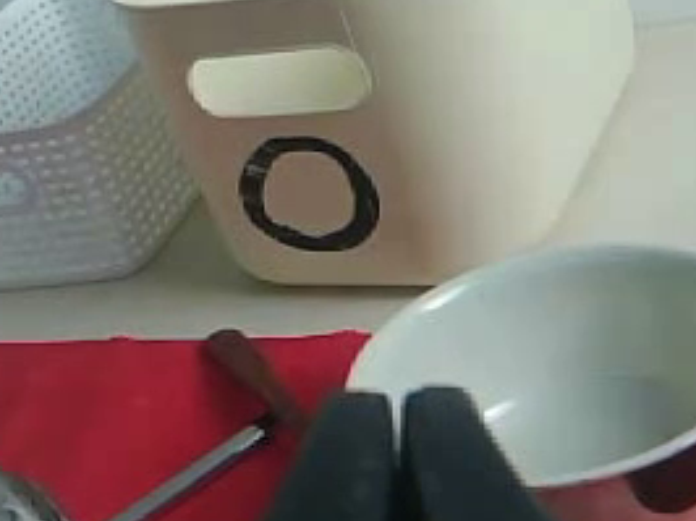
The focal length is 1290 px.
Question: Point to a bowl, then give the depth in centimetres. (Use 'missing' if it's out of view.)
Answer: (574,380), 42 cm

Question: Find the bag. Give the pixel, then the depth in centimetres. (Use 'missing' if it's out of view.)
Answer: missing

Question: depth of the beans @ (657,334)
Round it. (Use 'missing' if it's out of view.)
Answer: missing

